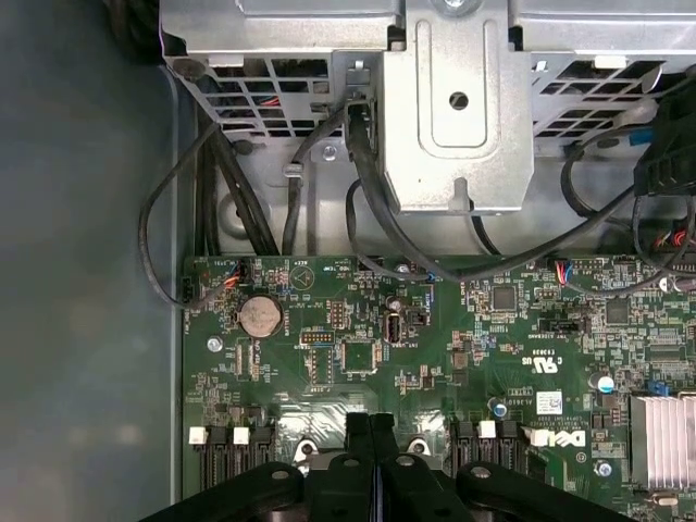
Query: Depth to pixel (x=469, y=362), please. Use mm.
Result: The depth is 217 millimetres.
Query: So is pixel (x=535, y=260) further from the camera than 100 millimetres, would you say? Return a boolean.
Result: true
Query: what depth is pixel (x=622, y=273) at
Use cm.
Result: The depth is 21.9 centimetres.
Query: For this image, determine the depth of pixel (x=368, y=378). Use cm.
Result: Around 21.6 centimetres.
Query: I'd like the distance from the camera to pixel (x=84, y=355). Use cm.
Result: Pixel (x=84, y=355) sits about 13.8 centimetres away.
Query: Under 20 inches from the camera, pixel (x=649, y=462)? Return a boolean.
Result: true
